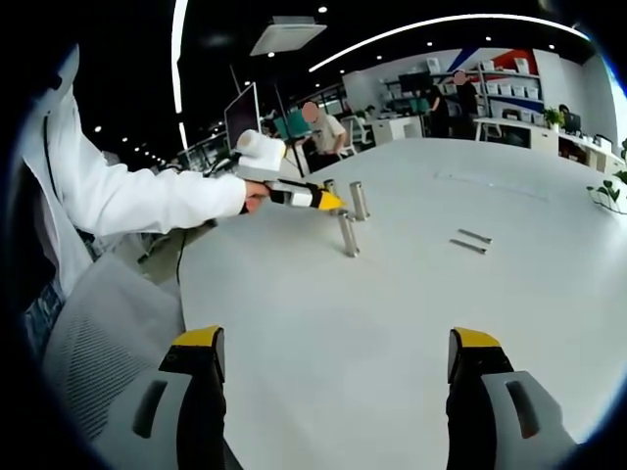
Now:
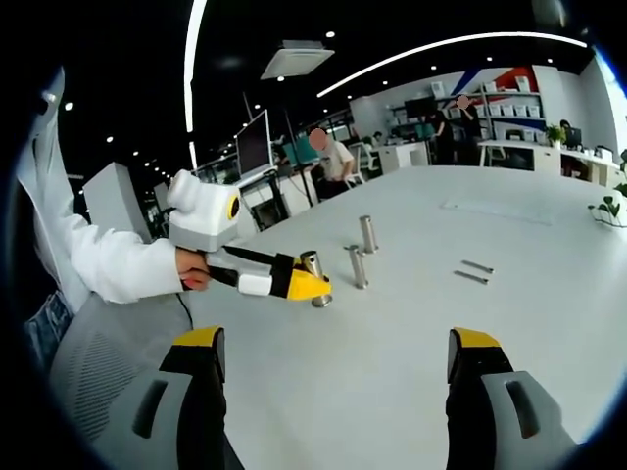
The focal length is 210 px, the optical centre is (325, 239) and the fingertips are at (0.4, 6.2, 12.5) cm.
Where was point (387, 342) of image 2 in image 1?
[380, 313]
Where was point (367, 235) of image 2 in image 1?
[358, 202]
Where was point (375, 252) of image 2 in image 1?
[367, 219]
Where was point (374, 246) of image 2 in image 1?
[366, 213]
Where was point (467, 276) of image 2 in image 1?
[463, 245]
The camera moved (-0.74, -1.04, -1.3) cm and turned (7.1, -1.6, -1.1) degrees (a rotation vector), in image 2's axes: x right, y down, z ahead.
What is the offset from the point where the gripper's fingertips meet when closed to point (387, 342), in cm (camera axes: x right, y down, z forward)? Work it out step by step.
Same point in image 1: (380, 313)
Lens distortion: too large to triangulate
Depth by eye ≈ 18.8 cm
Right of the camera ≈ 6.3 cm
Down from the camera ≈ 10.4 cm
From the fingertips = (right, down, depth) - fingertips = (6.3, 10.4, 18.8) - (0.4, 6.2, 12.5) = (5.9, 4.2, 6.3) cm
Would closing now pinch that exact spot? no
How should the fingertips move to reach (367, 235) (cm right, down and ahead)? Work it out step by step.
Same point in image 1: (358, 202)
Lens distortion: small
With the camera's turn undone = (358, 202) rotated by (-7.1, 1.6, 1.1) degrees = (364, 229)
Shift in y = 229 - 235 = -6 px, too small to triangulate
Depth by eye ≈ 34.6 cm
Right of the camera ≈ 7.1 cm
Down from the camera ≈ -0.7 cm
From the fingertips = (right, down, depth) - fingertips = (7.1, -0.7, 34.6) - (0.4, 6.2, 12.5) = (6.7, -6.9, 22.1) cm
Would closing now pinch that exact spot? no
